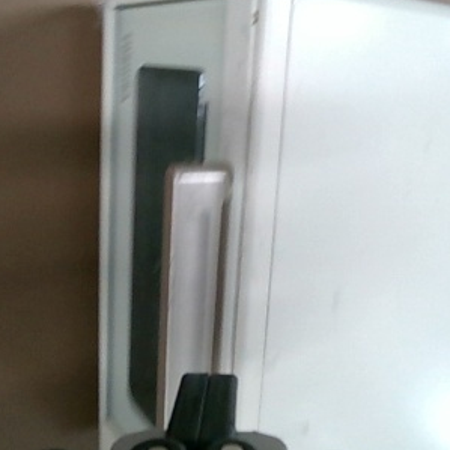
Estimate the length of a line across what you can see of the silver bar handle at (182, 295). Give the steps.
Physical span ≈ 2.4 cm
Opposite edges: (161, 295), (215, 297)
Span in pixels = √((215 - 161)² + (297 - 295)²) = 54 px
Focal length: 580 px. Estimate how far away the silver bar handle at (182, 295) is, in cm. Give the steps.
Distance = focal length · physical span / span in pixels = 580 · 2.4 / 54 = 25.8 cm
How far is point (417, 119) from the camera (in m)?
0.293
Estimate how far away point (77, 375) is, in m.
0.444
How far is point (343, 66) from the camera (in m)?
0.258
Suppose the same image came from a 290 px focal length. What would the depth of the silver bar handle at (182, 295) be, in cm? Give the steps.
Distance = focal length · physical span / span in pixels = 290 · 2.4 / 54 = 12.9 cm
